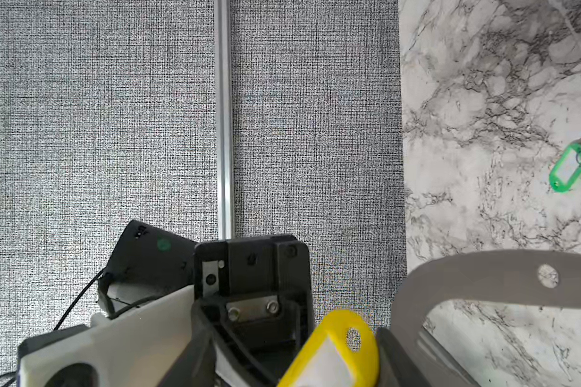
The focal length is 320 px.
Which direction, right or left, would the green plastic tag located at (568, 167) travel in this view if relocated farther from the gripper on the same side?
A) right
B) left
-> A)
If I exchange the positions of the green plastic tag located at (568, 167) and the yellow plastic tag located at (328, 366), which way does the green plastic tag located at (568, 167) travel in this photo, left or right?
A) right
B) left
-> B)
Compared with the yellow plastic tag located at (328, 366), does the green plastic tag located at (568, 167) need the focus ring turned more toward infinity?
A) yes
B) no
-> A)
